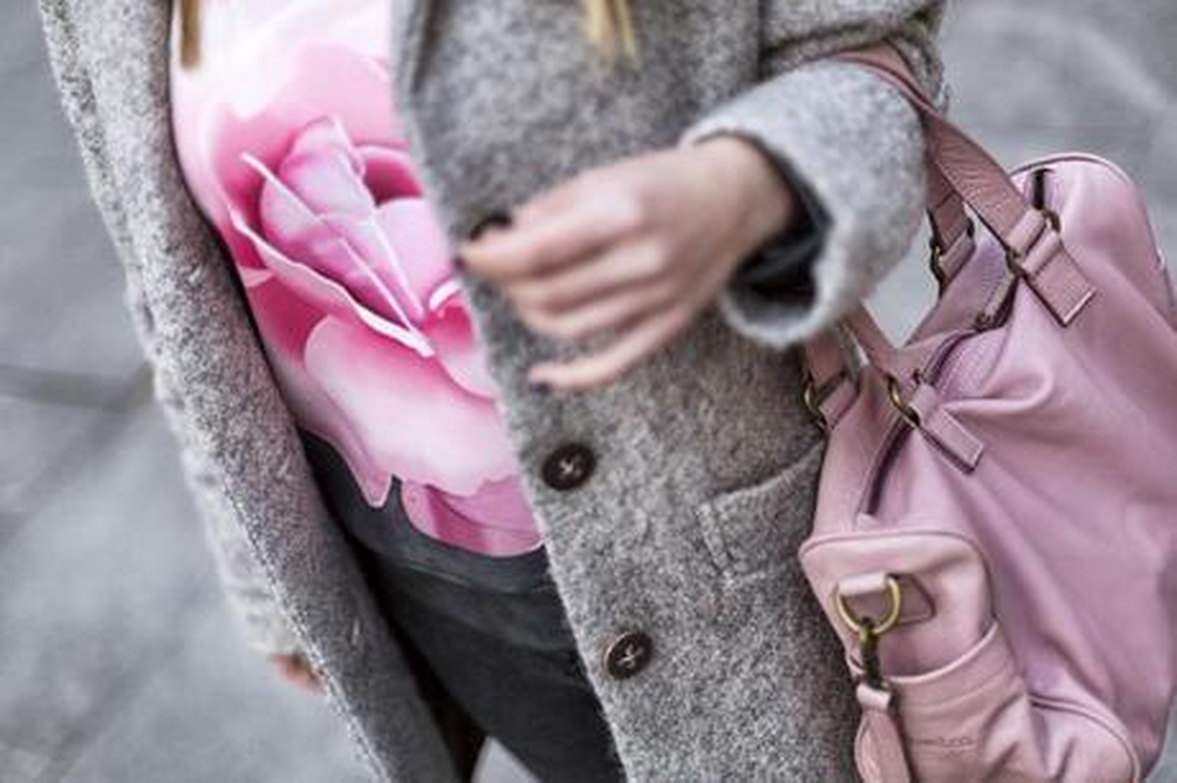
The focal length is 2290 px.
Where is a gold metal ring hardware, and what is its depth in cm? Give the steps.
Pixel: (866, 620)
Edge pixels: (843, 620), (901, 602)
Span in pixels = √((901 - 843)² + (620 - 602)²) = 61 px
Real span ≈ 2.9 cm
Depth = focal length · real span / span in pixels = 2290 · 2.9 / 61 = 108.9 cm
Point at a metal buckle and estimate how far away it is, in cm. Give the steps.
Pixel: (871, 630)
Edge pixels: (868, 681), (889, 577)
Span in pixels = √((889 - 868)² + (681 - 577)²) = 106 px
Real span ≈ 5.0 cm
Depth = focal length · real span / span in pixels = 2290 · 5.0 / 106 = 108.0 cm
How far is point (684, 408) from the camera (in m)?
1.07
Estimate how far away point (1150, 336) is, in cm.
114.6
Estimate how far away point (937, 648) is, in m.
1.08
